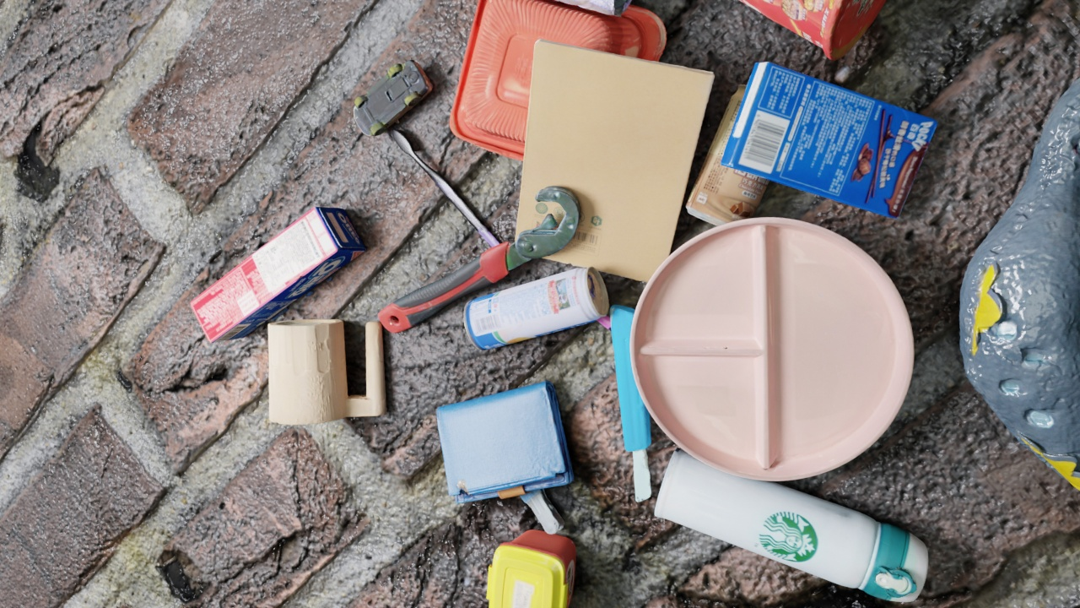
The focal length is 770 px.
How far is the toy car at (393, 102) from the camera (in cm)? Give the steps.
Opposite edges: (357, 126), (422, 69)
True span across the view ~ 8.8 cm
Span in the image = sqrt((422 - 357)**2 + (126 - 69)**2) = 86 px
Distance from the camera = focal length * true span / span in the image = 770 * 8.8 / 86 = 78.8 cm
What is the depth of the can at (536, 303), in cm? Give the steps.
Opposite edges: (465, 328), (606, 288)
True span across the view ~ 14.1 cm
Span in the image = sqrt((606 - 465)**2 + (328 - 288)**2) = 147 px
Distance from the camera = focal length * true span / span in the image = 770 * 14.1 / 147 = 73.9 cm
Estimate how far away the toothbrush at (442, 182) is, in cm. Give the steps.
Opposite edges: (391, 129), (496, 245)
True span across the view ~ 16.1 cm
Span in the image = sqrt((496 - 391)**2 + (245 - 129)**2) = 156 px
Distance from the camera = focal length * true span / span in the image = 770 * 16.1 / 156 = 79.5 cm
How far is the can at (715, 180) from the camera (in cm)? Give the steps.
Opposite edges: (744, 85), (690, 214)
True span across the view ~ 12.1 cm
Span in the image = sqrt((744 - 690)**2 + (214 - 85)**2) = 140 px
Distance from the camera = focal length * true span / span in the image = 770 * 12.1 / 140 = 66.5 cm
